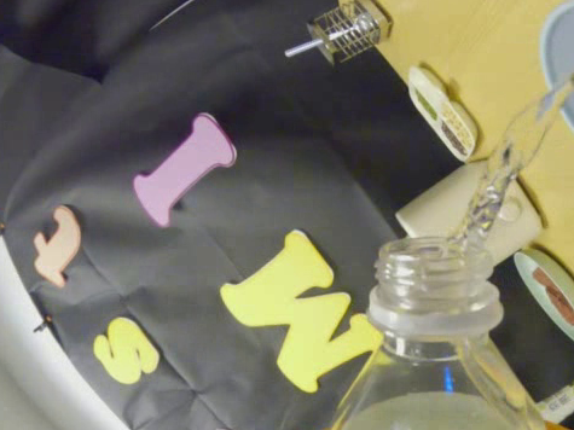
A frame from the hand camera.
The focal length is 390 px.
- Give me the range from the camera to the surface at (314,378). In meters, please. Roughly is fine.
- 0.84 meters
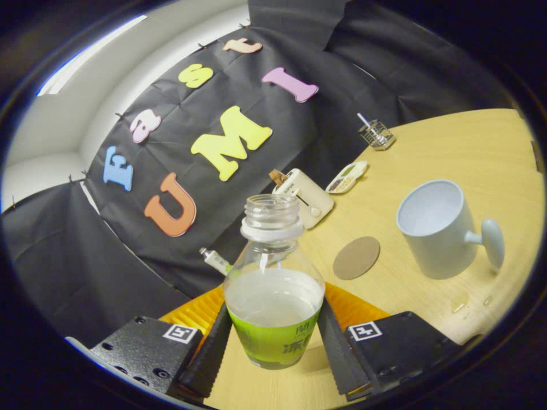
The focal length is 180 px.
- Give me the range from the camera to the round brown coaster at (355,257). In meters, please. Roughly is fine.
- 0.29 meters
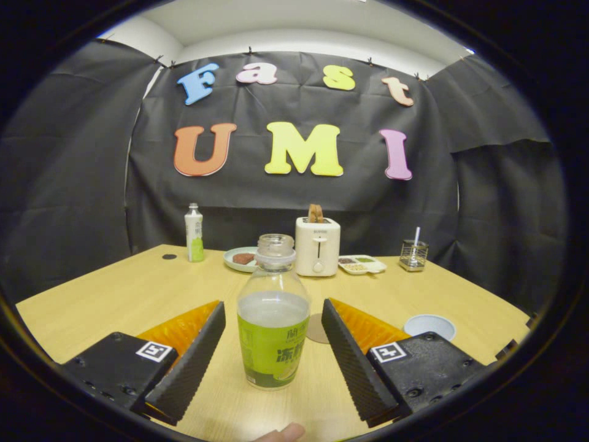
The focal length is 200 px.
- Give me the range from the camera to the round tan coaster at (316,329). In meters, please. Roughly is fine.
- 0.28 meters
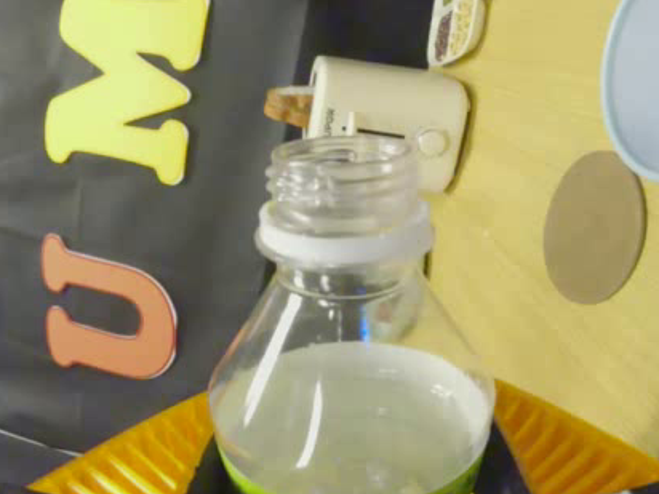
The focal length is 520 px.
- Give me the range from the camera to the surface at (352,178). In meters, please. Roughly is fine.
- 0.09 meters
